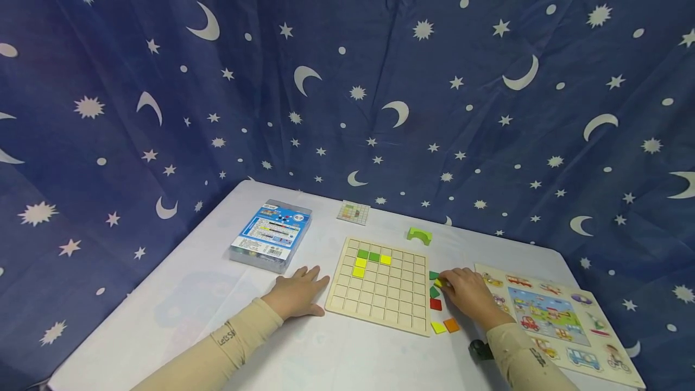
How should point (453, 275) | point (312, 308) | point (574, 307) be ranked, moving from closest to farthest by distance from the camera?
point (312, 308), point (453, 275), point (574, 307)

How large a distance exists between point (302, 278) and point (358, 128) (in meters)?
0.39

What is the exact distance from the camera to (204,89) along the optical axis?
1.926 ft

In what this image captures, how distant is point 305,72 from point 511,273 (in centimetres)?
74.5

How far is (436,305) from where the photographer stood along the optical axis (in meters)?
0.58

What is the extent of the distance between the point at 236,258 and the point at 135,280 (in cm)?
18.3

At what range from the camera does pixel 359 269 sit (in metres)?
0.62

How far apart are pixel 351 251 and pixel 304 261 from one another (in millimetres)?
121

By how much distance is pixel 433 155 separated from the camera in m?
0.64

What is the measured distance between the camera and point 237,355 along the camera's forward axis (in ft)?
1.16

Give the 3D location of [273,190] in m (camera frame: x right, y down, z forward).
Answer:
(-0.232, -0.020, 0.810)

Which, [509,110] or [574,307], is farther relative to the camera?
[574,307]

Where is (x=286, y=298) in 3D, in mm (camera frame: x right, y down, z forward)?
(-102, 189, 431)

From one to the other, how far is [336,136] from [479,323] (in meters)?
0.54

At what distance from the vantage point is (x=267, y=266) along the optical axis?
1.895 feet

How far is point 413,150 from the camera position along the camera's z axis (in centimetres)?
64.3

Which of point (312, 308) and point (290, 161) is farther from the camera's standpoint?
point (290, 161)

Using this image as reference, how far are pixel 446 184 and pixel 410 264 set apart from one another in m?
0.26

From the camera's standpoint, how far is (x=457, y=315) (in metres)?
0.57

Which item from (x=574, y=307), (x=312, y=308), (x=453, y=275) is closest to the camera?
(x=312, y=308)

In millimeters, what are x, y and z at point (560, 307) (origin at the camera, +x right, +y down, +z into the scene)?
(511, 297, 622)

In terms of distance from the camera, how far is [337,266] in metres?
0.62

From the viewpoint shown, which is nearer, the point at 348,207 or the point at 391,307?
the point at 391,307
